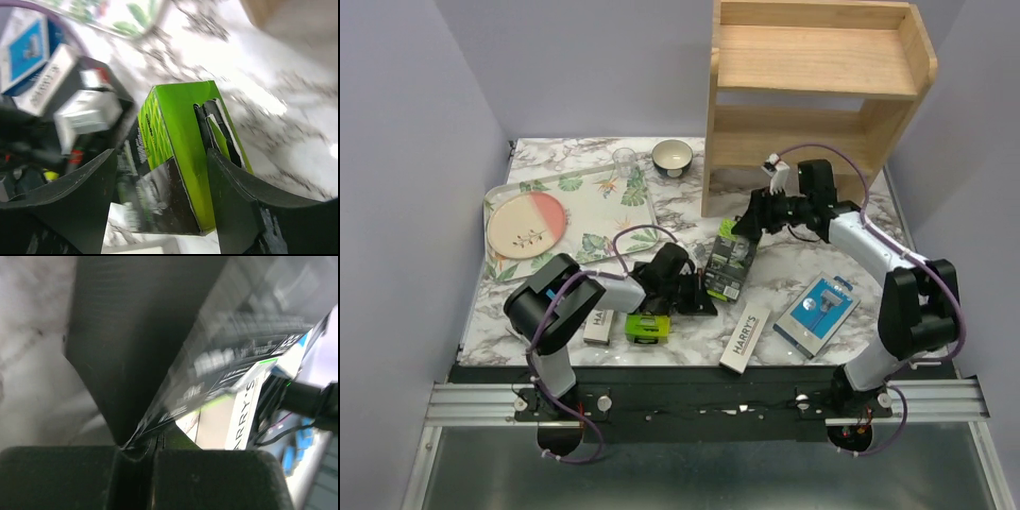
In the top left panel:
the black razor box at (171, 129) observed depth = 151 mm
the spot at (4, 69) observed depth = 503 mm
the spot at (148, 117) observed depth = 175 mm
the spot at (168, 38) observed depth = 322 mm
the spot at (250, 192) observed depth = 78 mm
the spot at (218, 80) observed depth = 280 mm
